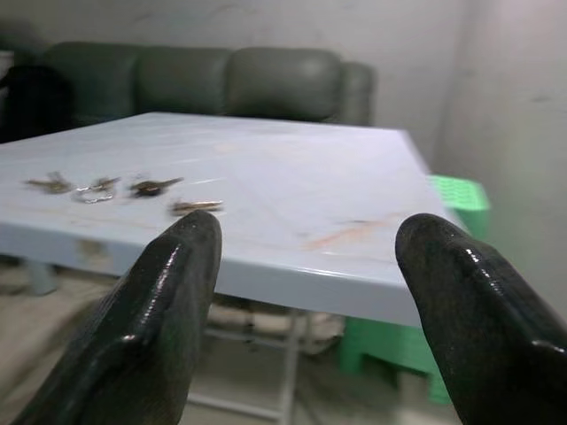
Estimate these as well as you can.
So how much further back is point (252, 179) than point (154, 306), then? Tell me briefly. It's 0.460 m deeper.
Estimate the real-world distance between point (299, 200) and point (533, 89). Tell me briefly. Around 0.805 m.
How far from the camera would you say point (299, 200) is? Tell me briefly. I'd say 0.453 m.
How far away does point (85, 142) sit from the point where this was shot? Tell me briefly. Approximately 0.739 m.
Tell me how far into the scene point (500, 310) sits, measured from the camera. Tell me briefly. Its depth is about 0.060 m.
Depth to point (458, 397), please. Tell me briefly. About 0.071 m.
